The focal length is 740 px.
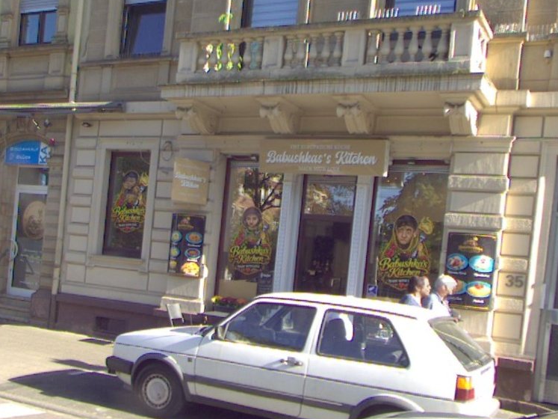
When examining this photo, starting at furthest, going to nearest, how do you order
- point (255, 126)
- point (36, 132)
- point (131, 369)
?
1. point (36, 132)
2. point (255, 126)
3. point (131, 369)

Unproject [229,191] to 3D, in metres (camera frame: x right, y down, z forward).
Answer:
(-0.86, -0.28, 12.61)

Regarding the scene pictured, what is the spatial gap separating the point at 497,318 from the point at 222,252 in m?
4.45

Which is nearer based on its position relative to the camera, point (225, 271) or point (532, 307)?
point (532, 307)

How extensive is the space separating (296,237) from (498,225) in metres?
3.07

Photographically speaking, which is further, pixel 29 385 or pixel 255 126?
pixel 255 126

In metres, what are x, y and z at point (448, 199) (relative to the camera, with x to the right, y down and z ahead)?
(2.79, -0.13, 12.85)

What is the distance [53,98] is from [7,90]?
1.33 metres

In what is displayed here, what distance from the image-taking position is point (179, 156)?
12.6 metres

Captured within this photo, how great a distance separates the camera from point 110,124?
1332 centimetres

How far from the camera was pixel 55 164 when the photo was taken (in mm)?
13711

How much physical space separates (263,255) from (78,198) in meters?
3.82

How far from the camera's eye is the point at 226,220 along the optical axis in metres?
12.5

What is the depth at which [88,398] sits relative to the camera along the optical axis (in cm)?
803

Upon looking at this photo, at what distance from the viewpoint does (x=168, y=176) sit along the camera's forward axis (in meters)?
12.7

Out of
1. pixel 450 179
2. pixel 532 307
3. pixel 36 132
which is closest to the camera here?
pixel 532 307

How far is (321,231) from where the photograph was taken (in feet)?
55.1

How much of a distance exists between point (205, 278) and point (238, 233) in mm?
928

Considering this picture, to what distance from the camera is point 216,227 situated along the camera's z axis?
12296mm

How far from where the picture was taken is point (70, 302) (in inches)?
517

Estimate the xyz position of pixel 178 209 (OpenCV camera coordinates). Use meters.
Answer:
(-1.73, -0.01, 12.39)

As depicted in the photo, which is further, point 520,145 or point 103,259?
point 103,259

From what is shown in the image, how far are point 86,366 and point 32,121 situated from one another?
19.3 feet
